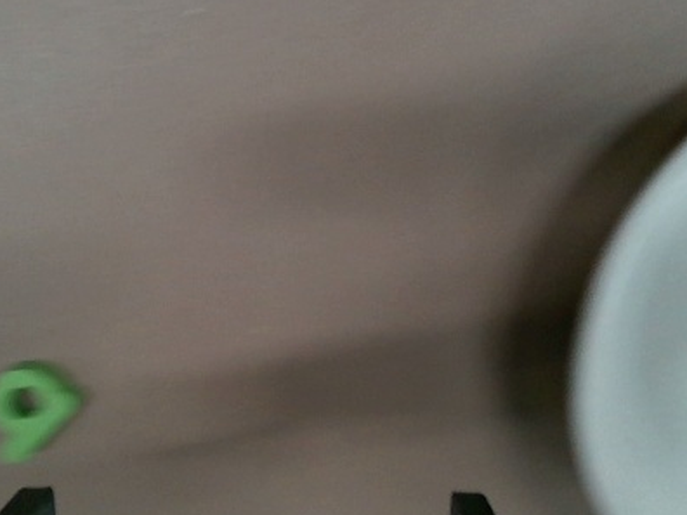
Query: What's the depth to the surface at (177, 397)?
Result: 21.9cm
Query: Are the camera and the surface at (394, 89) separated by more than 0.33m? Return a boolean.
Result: false
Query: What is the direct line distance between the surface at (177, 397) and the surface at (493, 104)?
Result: 13.7cm
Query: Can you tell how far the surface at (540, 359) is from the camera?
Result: 22.7cm
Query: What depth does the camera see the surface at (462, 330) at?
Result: 22.2cm
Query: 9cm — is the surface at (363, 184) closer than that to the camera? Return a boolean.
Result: false
